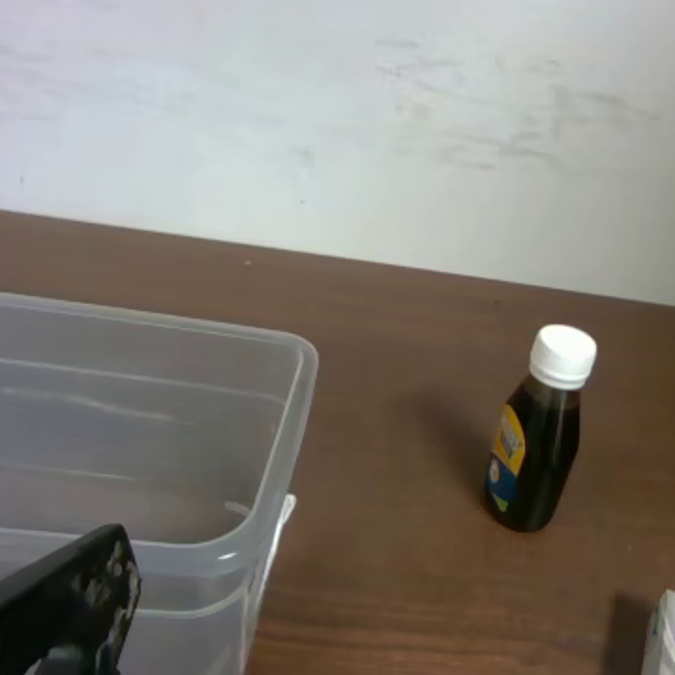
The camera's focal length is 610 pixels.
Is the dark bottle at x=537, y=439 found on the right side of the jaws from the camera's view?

yes

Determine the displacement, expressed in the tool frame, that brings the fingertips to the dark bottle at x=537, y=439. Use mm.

right 53, down 106 and forward 188

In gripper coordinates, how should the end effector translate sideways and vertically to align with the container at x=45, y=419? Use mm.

left 189 and down 89

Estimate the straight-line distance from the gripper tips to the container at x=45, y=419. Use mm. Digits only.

276

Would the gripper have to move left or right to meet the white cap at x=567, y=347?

right

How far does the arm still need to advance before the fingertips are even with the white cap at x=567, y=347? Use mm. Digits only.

194

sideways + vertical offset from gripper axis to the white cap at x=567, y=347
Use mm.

right 65 and down 57

